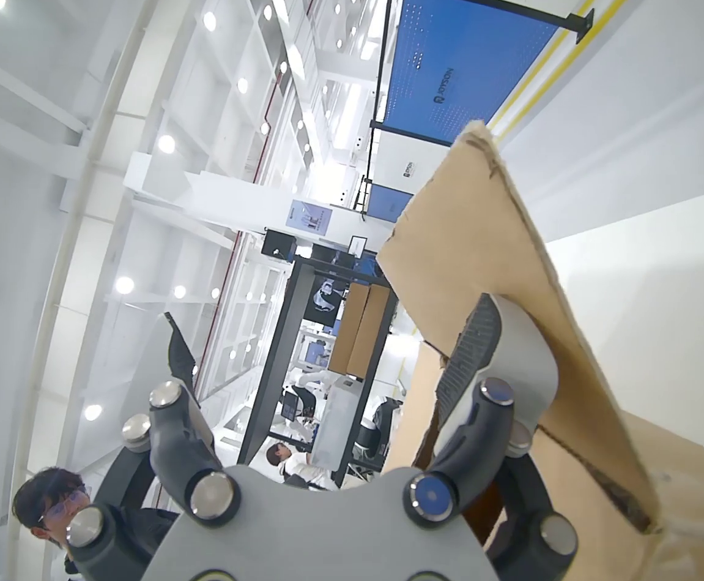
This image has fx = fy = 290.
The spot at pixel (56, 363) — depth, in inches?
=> Roughly 123.2 in
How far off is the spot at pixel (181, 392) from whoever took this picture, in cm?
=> Roughly 7.8 cm
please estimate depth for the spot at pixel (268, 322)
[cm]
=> Roughly 628.0 cm
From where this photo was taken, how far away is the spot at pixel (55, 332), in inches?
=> Roughly 124.6 in
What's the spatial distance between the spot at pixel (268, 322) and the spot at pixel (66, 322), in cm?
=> Roughly 346.6 cm
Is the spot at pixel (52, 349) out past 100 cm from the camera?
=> Yep
